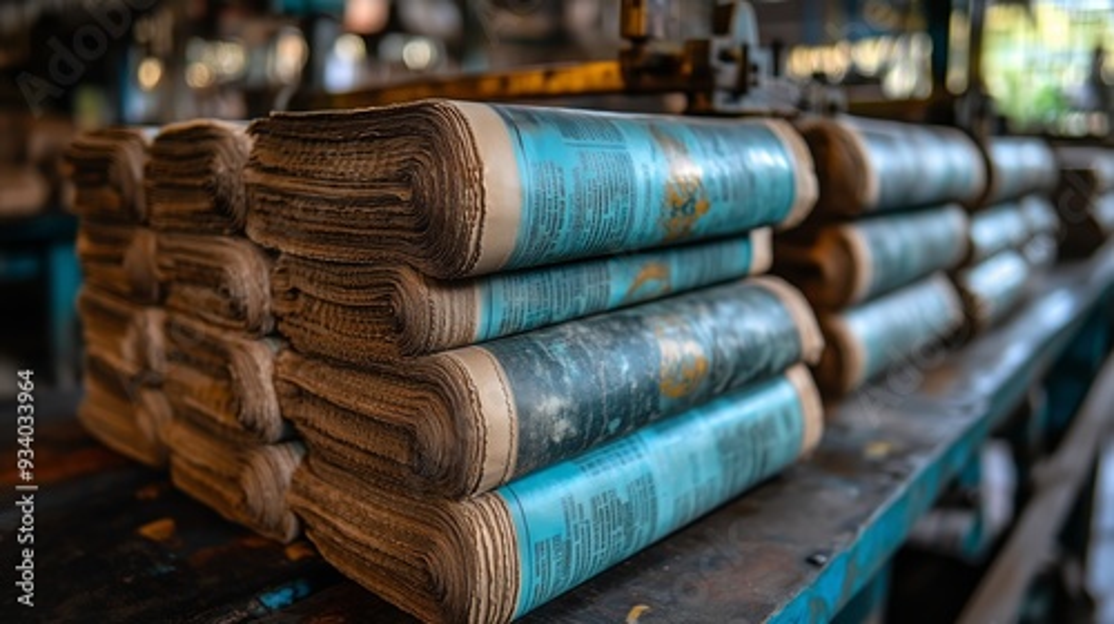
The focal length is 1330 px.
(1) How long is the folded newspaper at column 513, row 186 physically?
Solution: roughly 39.5 centimeters
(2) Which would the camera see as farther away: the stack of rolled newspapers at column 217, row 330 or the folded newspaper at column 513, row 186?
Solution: the stack of rolled newspapers
